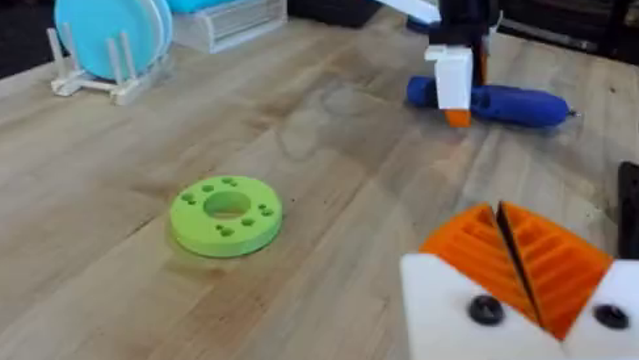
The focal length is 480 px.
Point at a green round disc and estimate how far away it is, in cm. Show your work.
Location: (225, 213)
Endpoints: (171, 216), (281, 216)
Span in the image = 281 − 171 = 110 px
Physical span ≈ 8.6 cm
Distance from the camera = focal length × physical span / span in the image = 480 × 8.6 / 110 = 37.5 cm
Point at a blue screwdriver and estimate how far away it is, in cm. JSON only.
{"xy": [532, 108], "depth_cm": 59.9}
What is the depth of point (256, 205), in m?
0.400
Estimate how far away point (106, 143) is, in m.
0.481
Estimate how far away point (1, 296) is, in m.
0.326
